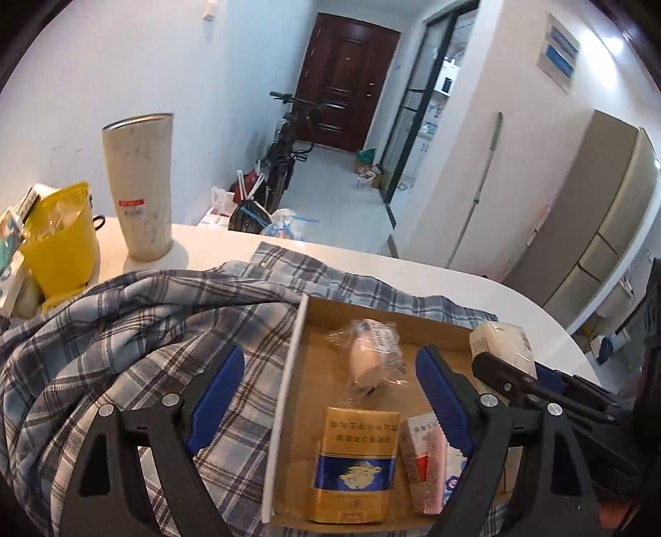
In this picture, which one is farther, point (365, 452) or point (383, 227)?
point (383, 227)

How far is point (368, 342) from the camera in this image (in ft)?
0.60

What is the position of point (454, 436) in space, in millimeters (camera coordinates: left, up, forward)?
(-42, -53, 66)

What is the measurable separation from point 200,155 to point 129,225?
113.3 centimetres

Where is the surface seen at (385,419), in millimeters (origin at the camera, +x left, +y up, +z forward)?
(-37, -94, 148)

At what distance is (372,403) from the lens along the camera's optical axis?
7.79 inches

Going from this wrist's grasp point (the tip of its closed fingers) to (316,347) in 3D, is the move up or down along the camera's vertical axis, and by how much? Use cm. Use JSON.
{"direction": "down", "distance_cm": 2.8}

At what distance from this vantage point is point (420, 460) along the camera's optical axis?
0.480 ft

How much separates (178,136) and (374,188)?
2233 mm

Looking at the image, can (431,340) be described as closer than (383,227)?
Yes

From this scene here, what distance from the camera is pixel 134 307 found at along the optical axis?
0.533 ft

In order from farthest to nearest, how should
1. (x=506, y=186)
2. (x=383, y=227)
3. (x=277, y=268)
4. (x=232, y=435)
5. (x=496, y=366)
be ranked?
(x=383, y=227) > (x=506, y=186) > (x=277, y=268) > (x=232, y=435) > (x=496, y=366)

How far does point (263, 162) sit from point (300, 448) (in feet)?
7.36

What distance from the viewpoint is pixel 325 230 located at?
1.82m

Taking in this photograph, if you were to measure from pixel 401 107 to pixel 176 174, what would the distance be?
2.45 meters

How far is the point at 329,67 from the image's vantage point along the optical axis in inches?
106.74

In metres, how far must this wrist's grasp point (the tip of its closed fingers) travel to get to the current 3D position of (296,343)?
0.06

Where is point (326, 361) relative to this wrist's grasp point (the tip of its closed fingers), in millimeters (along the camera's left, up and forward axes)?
(3, -39, 88)

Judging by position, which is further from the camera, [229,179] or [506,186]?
[229,179]

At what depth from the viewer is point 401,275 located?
35.8 centimetres

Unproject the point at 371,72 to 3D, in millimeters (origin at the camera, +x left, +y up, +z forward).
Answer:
(-595, 2988, 2751)

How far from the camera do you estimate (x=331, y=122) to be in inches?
130.64

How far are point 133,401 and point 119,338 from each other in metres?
0.05

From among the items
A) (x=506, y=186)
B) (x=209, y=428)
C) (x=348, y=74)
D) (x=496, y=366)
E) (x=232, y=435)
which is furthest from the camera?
(x=348, y=74)

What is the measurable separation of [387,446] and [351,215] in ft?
6.77

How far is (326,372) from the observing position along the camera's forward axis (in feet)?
0.69

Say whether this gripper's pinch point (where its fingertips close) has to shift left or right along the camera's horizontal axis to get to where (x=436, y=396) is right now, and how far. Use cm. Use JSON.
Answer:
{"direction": "right", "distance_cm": 4.2}
